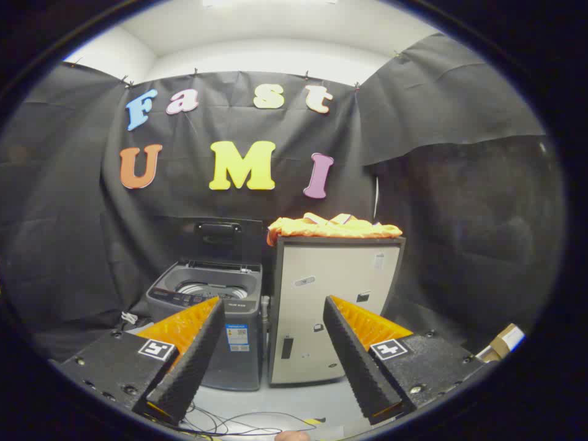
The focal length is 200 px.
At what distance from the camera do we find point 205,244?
0.757 m

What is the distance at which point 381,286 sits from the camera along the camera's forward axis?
22.07 inches

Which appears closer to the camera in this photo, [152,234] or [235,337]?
[235,337]

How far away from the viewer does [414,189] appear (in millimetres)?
850

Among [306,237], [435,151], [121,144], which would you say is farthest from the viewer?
[121,144]

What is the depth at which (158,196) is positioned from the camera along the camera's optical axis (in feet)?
3.118

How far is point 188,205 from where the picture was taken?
1.002 meters

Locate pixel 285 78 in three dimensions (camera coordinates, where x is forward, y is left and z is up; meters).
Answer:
(1.002, 0.025, 1.124)

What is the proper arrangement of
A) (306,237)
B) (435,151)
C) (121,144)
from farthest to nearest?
(121,144), (435,151), (306,237)

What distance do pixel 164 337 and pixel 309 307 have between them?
0.549 meters

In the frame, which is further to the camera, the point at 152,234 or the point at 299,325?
the point at 152,234

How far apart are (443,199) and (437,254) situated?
289 millimetres

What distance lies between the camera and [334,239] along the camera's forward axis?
50.6cm

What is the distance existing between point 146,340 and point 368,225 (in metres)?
0.666

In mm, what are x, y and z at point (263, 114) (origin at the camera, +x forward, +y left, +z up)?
(1013, 167, 735)

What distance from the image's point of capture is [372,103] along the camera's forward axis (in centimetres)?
97.3

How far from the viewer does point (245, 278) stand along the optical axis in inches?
28.31

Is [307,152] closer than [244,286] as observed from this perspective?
No

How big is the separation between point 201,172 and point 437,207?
4.020 feet

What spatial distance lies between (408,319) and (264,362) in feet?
2.695

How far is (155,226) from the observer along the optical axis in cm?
96.8

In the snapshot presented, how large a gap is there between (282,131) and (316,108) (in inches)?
13.03

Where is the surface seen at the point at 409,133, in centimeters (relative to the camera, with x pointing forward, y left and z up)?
(75.5, -58.3, 49.1)
